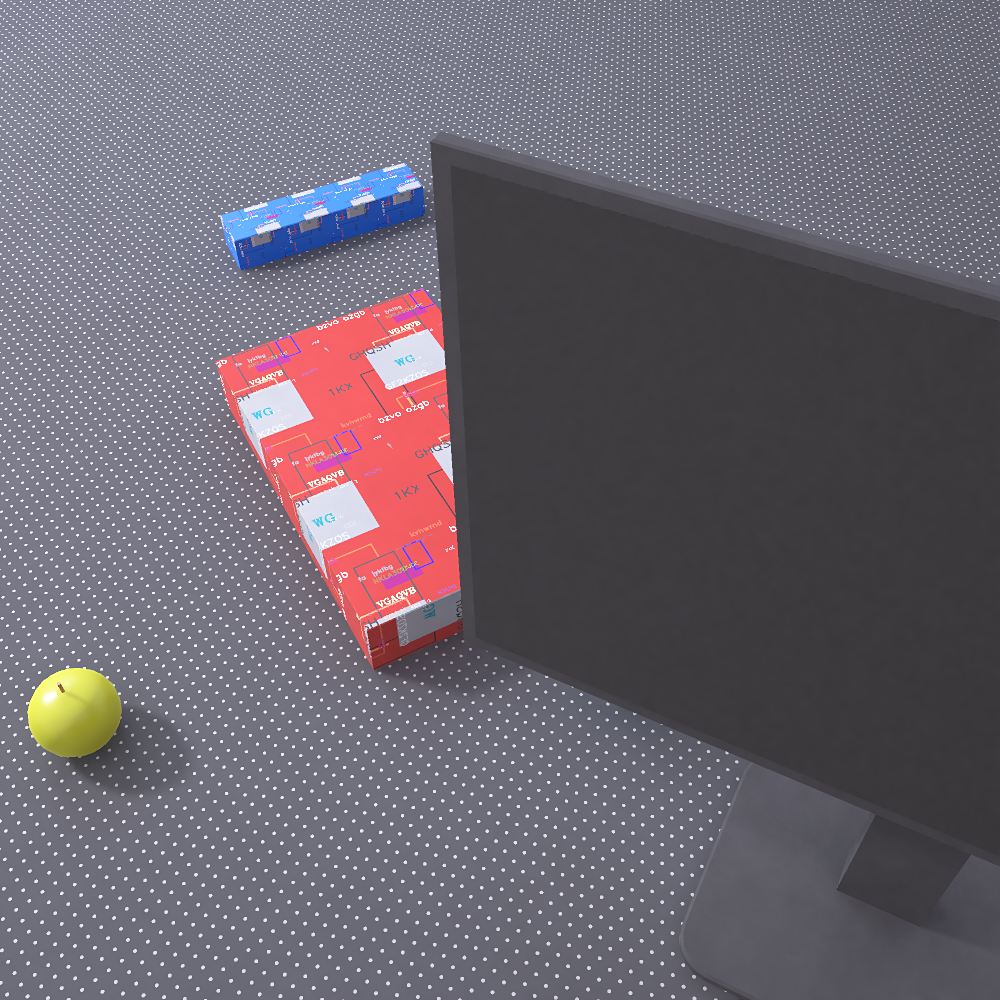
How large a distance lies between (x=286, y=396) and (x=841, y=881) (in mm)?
583

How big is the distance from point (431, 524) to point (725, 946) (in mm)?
371

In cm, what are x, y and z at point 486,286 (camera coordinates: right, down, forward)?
(-0.6, -9.3, 51.3)

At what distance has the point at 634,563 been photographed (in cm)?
60.6

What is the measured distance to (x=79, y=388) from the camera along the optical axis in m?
1.101

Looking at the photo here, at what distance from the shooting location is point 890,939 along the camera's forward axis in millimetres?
752

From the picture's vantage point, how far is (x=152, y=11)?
155.9cm

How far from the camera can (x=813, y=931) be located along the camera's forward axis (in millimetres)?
756

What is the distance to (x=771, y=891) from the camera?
0.773 m

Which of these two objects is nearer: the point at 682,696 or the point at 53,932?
the point at 682,696

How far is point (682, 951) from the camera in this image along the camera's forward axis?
75.1 cm

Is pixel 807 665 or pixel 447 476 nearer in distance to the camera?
pixel 807 665

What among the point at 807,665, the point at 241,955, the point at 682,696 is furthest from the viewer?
the point at 241,955

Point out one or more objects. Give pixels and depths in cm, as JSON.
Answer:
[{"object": "box", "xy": [363, 464], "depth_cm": 96.1}]

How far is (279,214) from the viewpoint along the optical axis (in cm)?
120.7

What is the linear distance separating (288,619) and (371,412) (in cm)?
19.1

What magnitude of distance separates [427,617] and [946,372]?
51.7cm

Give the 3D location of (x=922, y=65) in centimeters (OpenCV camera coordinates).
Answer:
(51.9, -53.4, 144.5)
